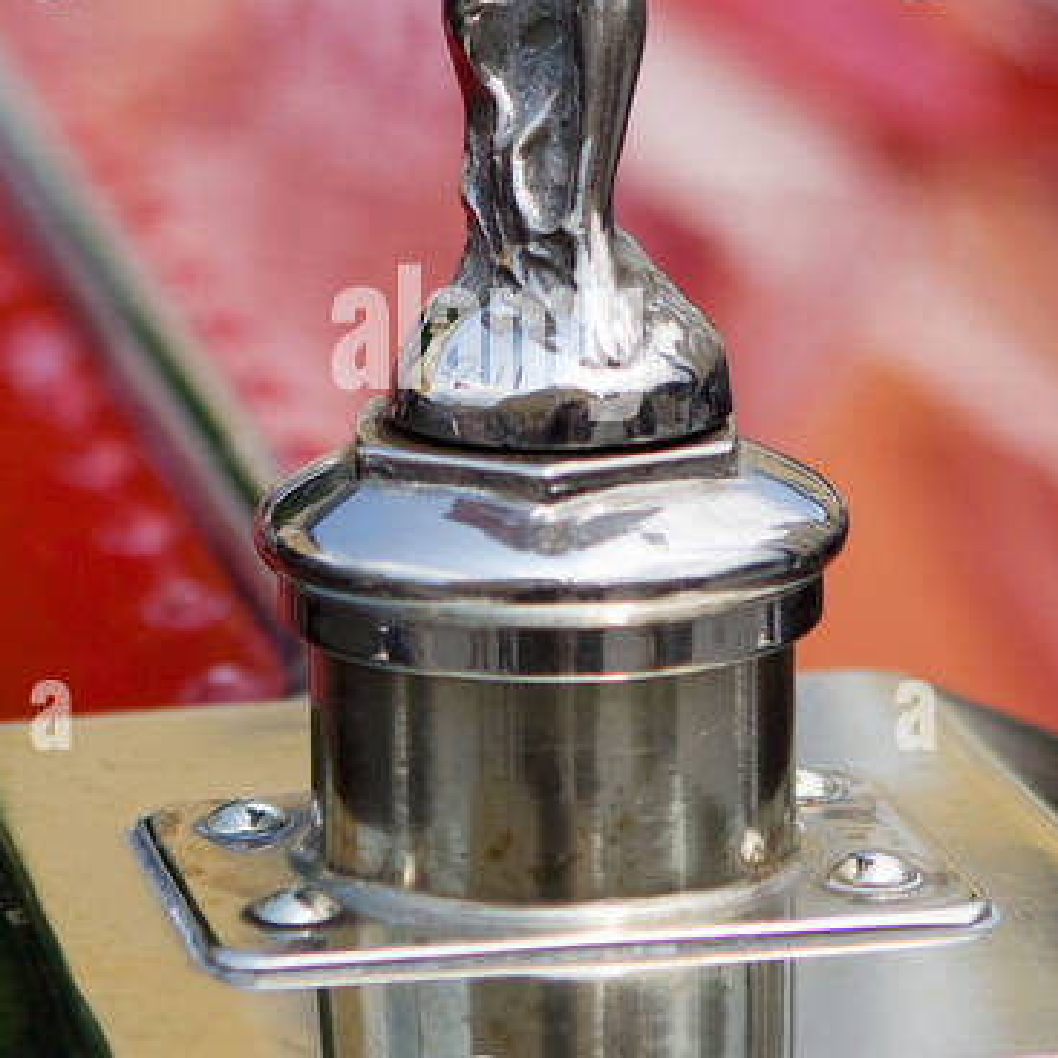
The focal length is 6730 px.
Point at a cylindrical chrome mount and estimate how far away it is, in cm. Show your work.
Pixel: (552, 664)
Edges: (309, 661), (794, 664)
Size in pixels = sqrt((794 - 309)^2 + (664 - 661)^2) = 485 px
True size: about 4.0 cm
Distance = focal length * true size / size in pixels = 6730 * 4.0 / 485 = 55.5 cm
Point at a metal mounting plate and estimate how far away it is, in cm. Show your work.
Pixel: (451, 932)
Edges: (171, 909), (978, 892)
Size in pixels = sqrt((978 - 171)^2 + (909 - 892)^2) = 807 px
True size: about 6.7 cm
Distance = focal length * true size / size in pixels = 6730 * 6.7 / 807 = 55.9 cm
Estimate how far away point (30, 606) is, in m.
0.660
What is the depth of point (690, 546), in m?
0.548
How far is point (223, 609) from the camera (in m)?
0.653
